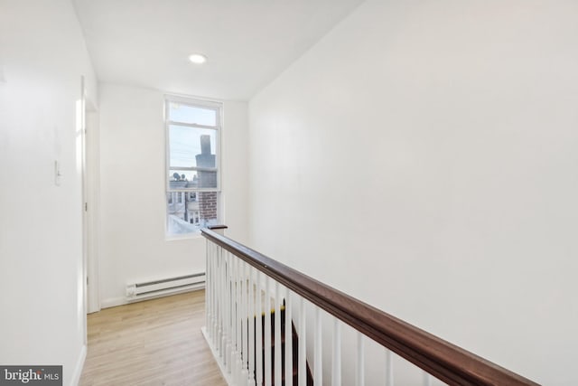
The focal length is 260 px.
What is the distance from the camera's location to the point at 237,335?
1.69m

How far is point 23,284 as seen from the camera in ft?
3.31

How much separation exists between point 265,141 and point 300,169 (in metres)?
0.98

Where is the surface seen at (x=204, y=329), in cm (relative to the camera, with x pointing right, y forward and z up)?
(-80, 243, -129)

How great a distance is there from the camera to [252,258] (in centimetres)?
137

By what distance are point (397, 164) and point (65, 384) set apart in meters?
2.39

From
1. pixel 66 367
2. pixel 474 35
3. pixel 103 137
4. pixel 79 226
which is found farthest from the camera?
pixel 103 137

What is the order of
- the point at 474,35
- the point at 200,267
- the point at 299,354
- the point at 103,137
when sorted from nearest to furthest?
the point at 299,354 → the point at 474,35 → the point at 103,137 → the point at 200,267

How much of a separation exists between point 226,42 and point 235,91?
3.81 ft

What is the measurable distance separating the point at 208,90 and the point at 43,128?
95.2 inches

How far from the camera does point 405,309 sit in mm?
1568

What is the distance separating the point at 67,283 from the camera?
1571mm

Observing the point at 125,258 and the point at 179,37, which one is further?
the point at 125,258

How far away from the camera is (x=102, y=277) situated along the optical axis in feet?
9.89

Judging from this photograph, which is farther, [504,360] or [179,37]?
[179,37]

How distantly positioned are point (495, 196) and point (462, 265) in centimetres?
37

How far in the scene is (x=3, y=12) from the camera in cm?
88

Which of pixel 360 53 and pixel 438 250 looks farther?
pixel 360 53

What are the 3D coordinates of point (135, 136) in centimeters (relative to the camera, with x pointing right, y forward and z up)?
(-190, 319, 69)

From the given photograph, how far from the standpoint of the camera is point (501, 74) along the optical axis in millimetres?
1132

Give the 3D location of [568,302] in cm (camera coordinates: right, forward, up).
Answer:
(104, 96, -41)

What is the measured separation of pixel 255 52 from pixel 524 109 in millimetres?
2174

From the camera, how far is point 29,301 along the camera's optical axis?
1049 mm
